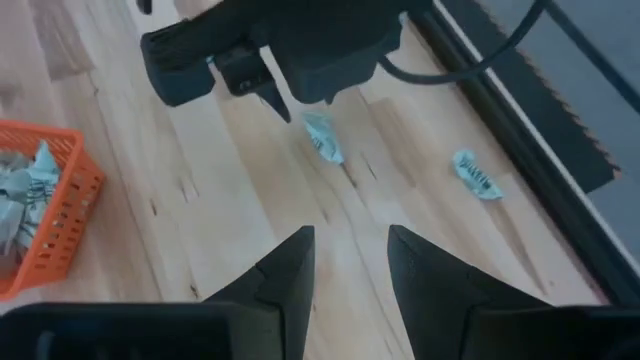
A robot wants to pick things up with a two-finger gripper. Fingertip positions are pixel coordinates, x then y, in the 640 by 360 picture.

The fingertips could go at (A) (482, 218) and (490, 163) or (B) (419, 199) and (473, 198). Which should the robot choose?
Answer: A

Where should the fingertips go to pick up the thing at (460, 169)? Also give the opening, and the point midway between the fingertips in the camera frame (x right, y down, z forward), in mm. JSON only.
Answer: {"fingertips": [[439, 171], [491, 169]], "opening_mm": 50, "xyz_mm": [132, -11, 293]}

